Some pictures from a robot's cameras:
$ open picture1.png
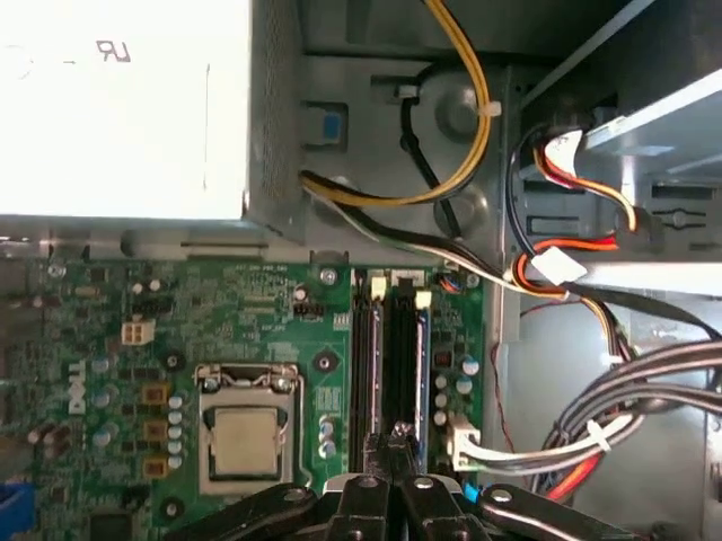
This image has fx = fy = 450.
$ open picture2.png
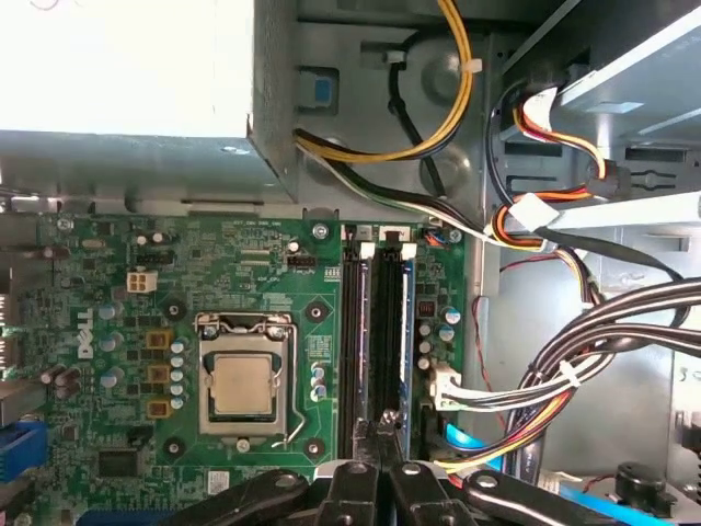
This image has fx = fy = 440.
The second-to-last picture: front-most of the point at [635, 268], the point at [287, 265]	point at [635, 268]
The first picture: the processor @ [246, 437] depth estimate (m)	0.219
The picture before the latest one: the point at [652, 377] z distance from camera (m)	0.171
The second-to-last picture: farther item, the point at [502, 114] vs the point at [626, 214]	point at [502, 114]
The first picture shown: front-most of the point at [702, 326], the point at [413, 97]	point at [702, 326]
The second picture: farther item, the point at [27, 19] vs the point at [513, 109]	point at [513, 109]
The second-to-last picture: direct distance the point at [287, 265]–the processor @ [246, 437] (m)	0.087
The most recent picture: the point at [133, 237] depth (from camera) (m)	0.227
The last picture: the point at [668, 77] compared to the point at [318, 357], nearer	point at [668, 77]
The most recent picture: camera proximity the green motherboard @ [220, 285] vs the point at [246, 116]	point at [246, 116]
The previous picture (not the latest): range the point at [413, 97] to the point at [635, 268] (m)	0.146
